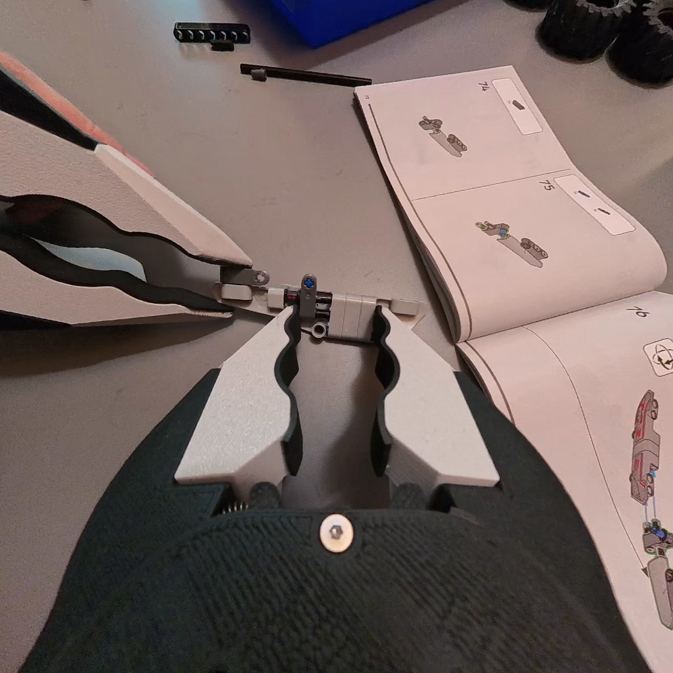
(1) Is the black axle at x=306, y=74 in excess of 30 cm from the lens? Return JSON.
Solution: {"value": false}
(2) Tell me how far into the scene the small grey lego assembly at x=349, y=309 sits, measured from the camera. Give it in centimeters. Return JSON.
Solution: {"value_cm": 14.3}
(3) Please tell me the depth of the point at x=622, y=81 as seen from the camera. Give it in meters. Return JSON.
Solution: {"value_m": 0.218}
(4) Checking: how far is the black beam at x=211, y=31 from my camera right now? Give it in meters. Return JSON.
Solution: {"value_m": 0.207}
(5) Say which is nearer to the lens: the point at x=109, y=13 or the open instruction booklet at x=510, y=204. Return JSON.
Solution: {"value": "open instruction booklet at x=510, y=204"}
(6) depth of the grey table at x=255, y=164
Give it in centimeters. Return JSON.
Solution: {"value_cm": 18.4}
